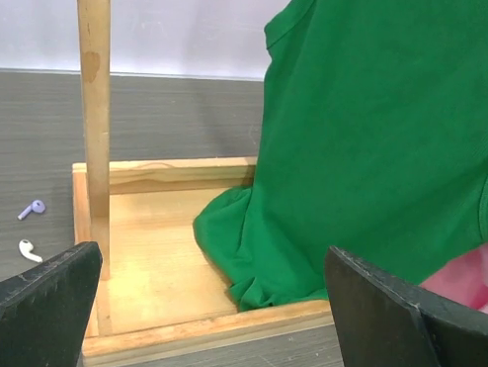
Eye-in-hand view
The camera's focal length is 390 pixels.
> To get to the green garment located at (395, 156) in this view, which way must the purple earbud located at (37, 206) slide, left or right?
right
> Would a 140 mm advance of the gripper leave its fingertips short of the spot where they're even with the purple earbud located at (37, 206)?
yes
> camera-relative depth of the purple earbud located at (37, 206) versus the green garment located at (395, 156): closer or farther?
farther
